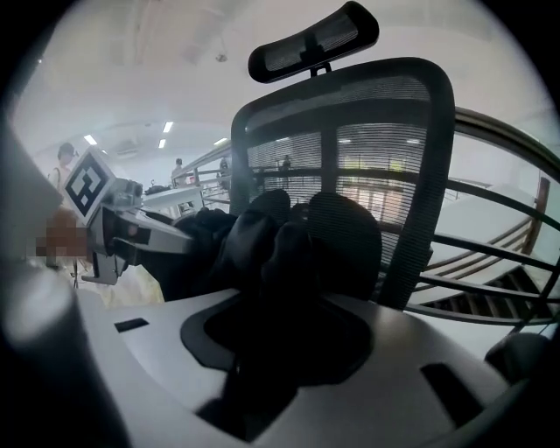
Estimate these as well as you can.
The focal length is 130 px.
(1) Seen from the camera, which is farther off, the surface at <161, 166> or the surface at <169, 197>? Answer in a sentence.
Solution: That would be the surface at <161, 166>.
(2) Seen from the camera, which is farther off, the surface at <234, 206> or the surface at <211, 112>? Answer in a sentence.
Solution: That would be the surface at <211, 112>.
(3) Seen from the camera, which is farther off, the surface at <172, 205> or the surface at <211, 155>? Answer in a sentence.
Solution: That would be the surface at <211, 155>.
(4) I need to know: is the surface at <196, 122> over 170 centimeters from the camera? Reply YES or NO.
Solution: YES
